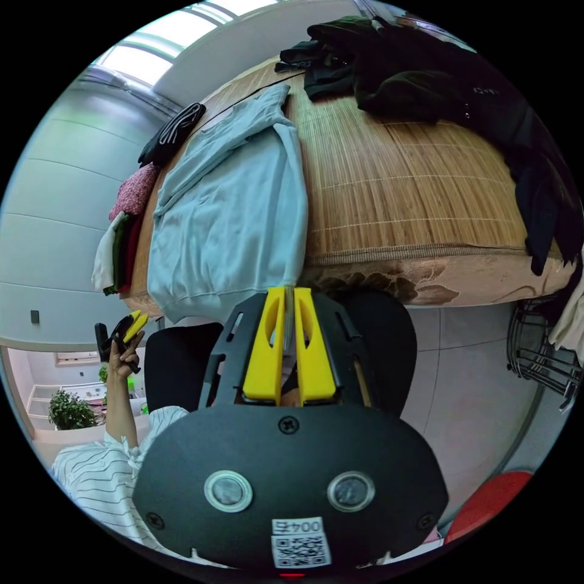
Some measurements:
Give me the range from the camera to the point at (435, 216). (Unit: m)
Approx. 0.134 m.
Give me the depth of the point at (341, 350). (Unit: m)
Approx. 0.075 m.
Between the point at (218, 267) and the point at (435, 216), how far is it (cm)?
Approx. 30.9 cm.
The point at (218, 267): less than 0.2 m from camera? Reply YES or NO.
NO.
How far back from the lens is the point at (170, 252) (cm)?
Approx. 35.1 cm.
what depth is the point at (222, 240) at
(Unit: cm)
Approx. 26.5 cm.
